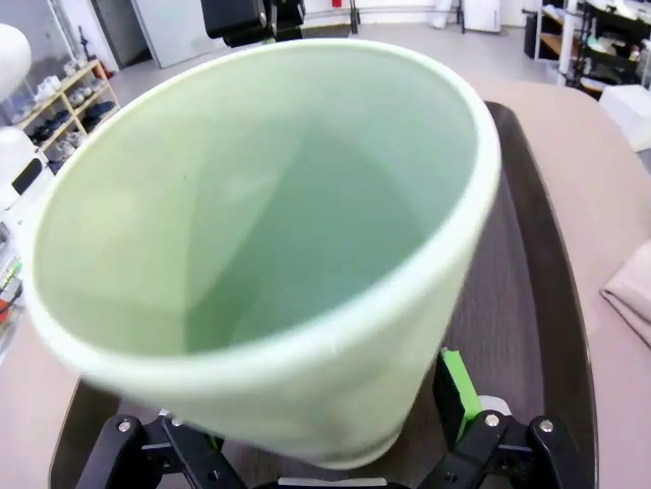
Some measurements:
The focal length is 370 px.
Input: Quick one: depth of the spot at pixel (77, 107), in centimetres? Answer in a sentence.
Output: The estimated depth of the spot at pixel (77, 107) from the camera is 224.8cm.
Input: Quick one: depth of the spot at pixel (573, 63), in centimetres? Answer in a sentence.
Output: The estimated depth of the spot at pixel (573, 63) from the camera is 186.8cm.
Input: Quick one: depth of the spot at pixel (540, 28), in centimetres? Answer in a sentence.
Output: The estimated depth of the spot at pixel (540, 28) from the camera is 212.4cm.
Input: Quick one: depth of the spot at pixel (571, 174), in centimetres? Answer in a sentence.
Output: The estimated depth of the spot at pixel (571, 174) from the camera is 25.7cm.
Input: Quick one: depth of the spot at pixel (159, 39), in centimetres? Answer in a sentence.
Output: The estimated depth of the spot at pixel (159, 39) from the camera is 317.4cm.
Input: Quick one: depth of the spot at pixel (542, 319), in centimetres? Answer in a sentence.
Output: The estimated depth of the spot at pixel (542, 319) from the camera is 18.3cm.
